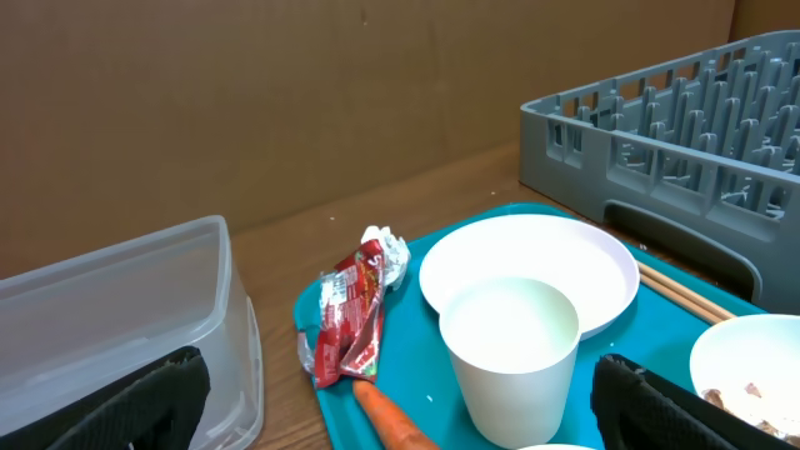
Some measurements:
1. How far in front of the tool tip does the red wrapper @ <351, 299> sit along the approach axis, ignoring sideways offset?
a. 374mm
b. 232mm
b
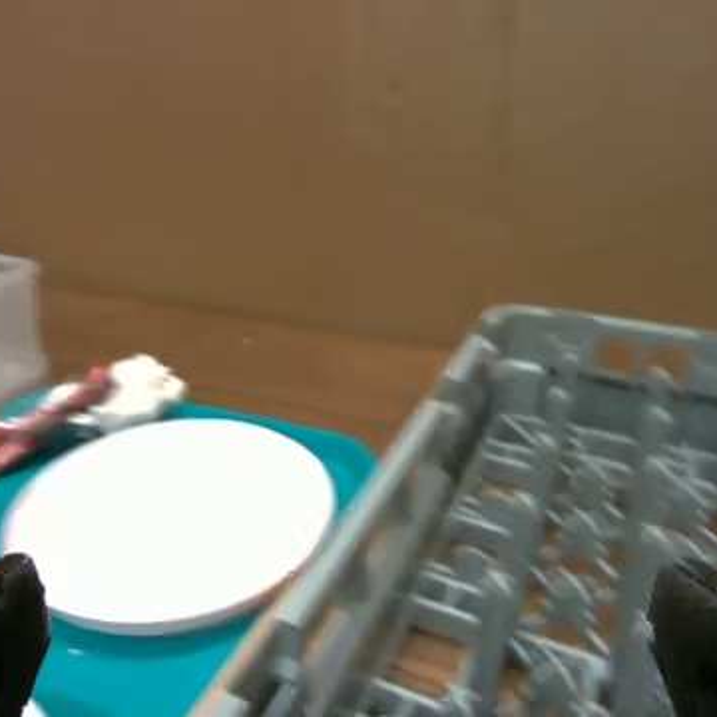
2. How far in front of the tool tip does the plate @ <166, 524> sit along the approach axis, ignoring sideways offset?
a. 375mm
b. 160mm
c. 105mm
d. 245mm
d
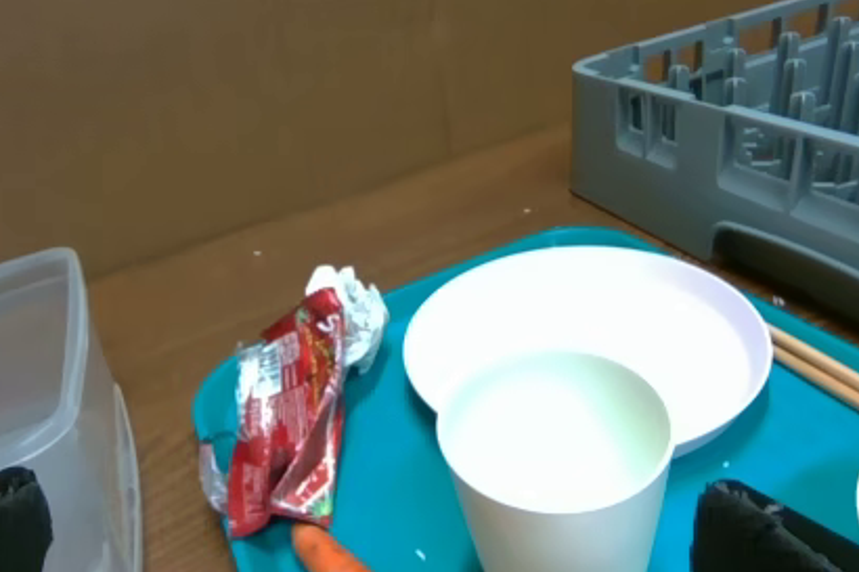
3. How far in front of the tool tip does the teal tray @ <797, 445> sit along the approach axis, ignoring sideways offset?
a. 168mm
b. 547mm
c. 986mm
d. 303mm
a
